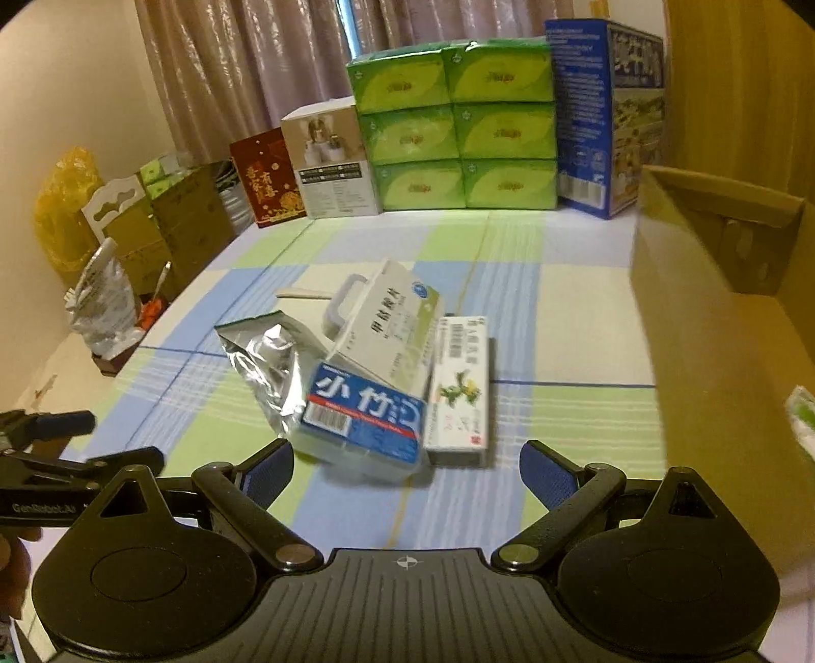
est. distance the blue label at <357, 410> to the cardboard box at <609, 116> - 44.4 cm
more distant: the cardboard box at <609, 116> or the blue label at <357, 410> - The cardboard box
